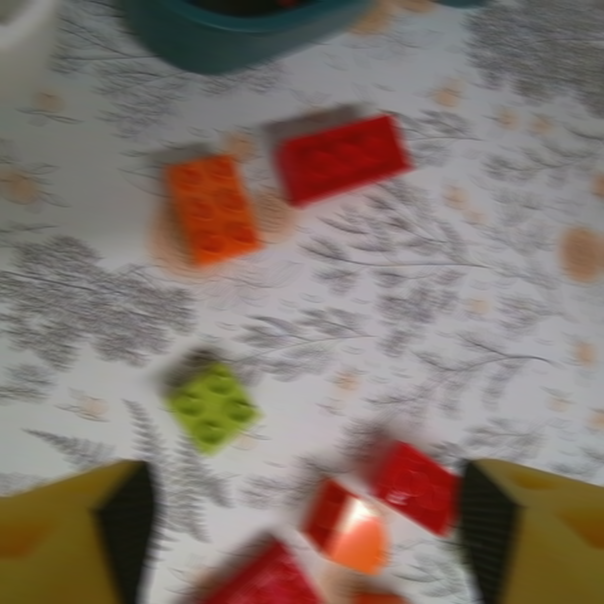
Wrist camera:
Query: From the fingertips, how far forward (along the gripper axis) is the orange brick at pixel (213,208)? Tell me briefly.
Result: Around 154 millimeters forward.
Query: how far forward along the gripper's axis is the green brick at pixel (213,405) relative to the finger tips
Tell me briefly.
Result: 111 millimeters along the approach axis.
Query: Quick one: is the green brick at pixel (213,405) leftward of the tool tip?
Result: yes
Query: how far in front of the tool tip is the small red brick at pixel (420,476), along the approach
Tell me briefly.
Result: Still 120 millimeters.
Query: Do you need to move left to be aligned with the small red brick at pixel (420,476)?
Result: no
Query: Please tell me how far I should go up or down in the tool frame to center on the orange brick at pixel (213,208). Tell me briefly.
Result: Looks like 12 millimeters up.
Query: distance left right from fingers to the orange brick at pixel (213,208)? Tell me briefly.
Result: From here, 42 millimeters left.
